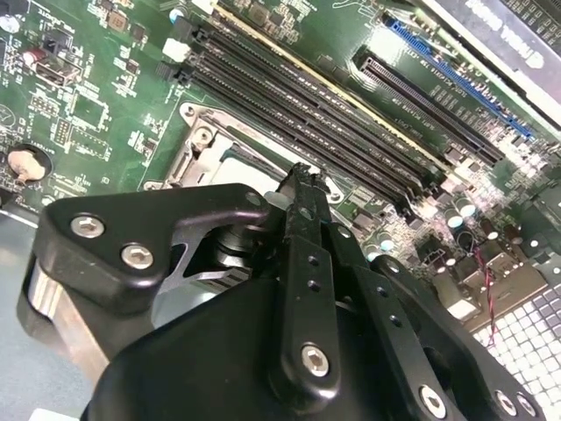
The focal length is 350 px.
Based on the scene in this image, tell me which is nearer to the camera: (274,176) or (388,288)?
(388,288)

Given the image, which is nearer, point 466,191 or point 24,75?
point 24,75

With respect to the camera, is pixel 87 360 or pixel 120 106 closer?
pixel 87 360

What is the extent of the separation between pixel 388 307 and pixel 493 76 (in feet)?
0.228

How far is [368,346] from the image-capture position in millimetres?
79

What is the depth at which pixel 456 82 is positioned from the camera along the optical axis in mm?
161

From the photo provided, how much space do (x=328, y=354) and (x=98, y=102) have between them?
174 mm

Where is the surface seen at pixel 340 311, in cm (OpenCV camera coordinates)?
(1.6, 2.6, 8.9)

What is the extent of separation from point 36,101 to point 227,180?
0.107 m

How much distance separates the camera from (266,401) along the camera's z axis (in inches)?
2.30

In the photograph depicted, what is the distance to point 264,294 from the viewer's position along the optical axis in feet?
0.270

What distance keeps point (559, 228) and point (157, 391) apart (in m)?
0.210

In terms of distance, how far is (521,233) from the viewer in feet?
0.684

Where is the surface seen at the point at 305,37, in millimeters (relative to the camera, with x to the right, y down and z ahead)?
(12, -77, 156)

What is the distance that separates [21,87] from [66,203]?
0.149m

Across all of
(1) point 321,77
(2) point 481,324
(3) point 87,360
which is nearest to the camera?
(3) point 87,360

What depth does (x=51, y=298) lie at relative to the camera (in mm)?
70

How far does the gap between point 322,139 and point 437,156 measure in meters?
0.063

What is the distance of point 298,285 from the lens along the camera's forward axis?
0.260 feet

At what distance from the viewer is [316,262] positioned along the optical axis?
0.091m

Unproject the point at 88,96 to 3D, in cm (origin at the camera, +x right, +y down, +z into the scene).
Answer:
(-9.7, -5.8, 17.7)

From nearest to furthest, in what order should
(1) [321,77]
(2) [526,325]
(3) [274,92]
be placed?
(1) [321,77]
(3) [274,92]
(2) [526,325]

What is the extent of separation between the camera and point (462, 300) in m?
0.211
